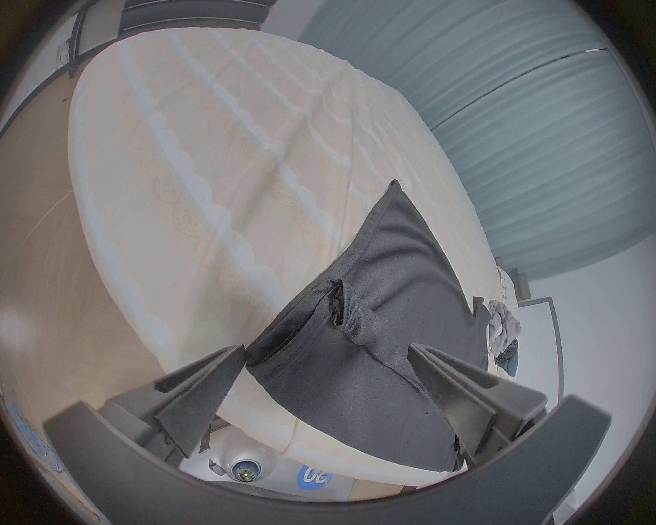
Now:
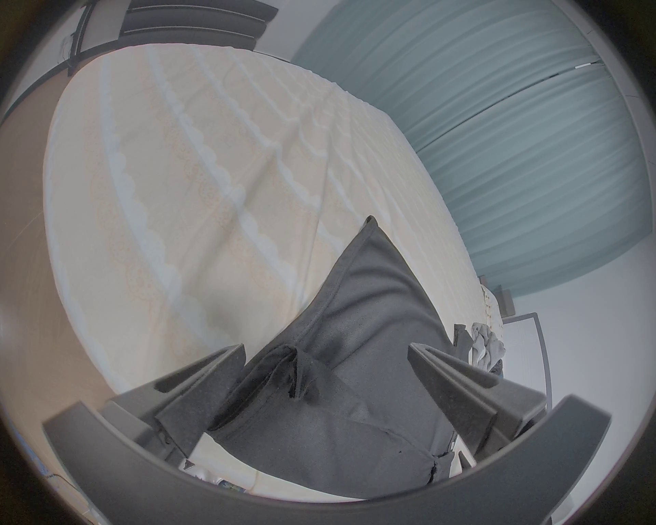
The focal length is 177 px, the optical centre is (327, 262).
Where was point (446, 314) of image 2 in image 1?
[465, 285]
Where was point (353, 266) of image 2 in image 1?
[382, 221]
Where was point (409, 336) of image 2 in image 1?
[433, 298]
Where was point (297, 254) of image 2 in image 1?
[333, 205]
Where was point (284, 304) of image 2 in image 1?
[325, 247]
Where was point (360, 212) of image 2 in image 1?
[384, 177]
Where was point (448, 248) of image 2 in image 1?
[465, 223]
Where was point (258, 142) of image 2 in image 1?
[288, 108]
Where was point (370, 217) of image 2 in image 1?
[394, 181]
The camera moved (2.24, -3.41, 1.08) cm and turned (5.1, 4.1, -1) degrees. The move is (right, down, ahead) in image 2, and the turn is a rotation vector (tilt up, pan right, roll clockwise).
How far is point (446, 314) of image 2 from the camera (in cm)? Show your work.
Same point in image 1: (465, 285)
Lens distortion: too large to triangulate
Depth by eye ≈ 38.9 cm
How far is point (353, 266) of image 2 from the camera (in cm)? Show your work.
Same point in image 1: (382, 221)
Lens distortion: small
Without the rotation = (382, 221) rotated by (-5.1, -4.1, 1) degrees = (368, 239)
Shift in y = 239 − 266 = -27 px
Pixels from centre = 239 − 262 = -23 px
Depth = (focal length × move down − pixels from centre × move ahead) ÷ shift = (177 × (-3.41) − (-23) × 1.08) ÷ (-27) = (-603.57 − (-24.84)) ÷ (-27) = -578.73 ÷ (-27) = 21.4 cm
